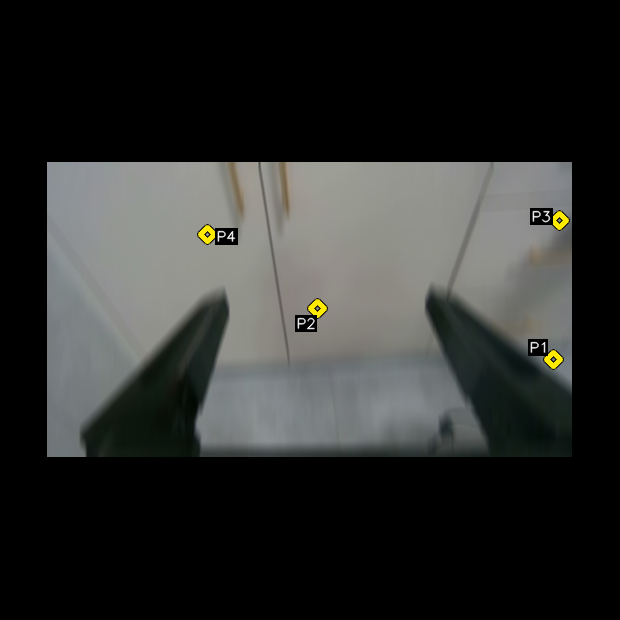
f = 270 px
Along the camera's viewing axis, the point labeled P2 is 0.639 m out.
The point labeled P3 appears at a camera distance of 0.530 m.
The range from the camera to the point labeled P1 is 0.871 m.
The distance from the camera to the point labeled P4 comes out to 0.499 m.
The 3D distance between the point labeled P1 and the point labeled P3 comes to 0.572 m.
